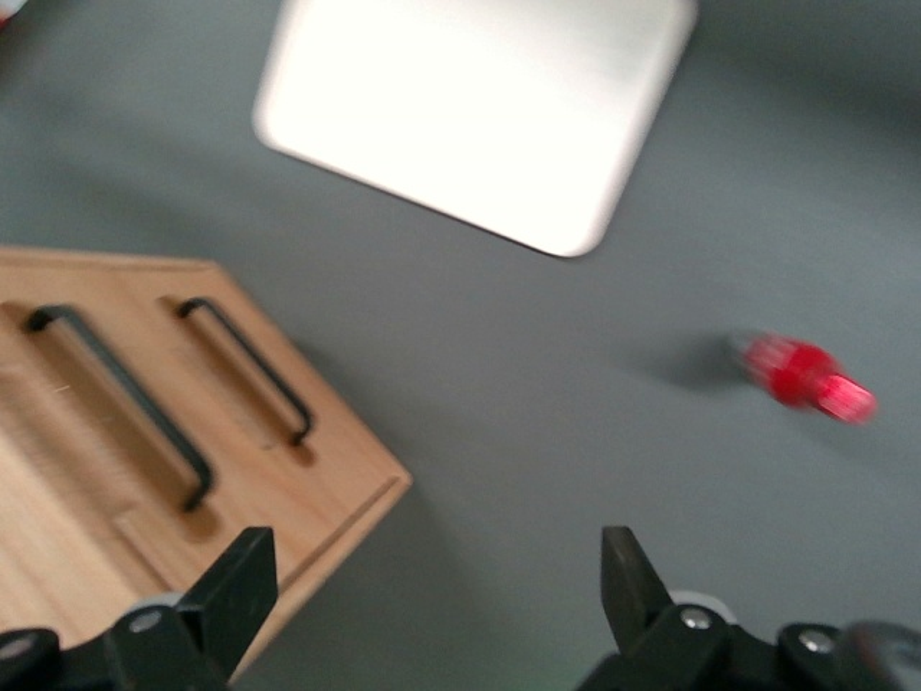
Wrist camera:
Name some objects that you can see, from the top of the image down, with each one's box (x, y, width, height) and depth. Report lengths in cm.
- white rectangular tray: [255, 0, 440, 256], 53.8 cm
- wooden drawer box: [0, 249, 410, 399], 37.2 cm
- red bottle: [731, 333, 145, 92], 42.3 cm

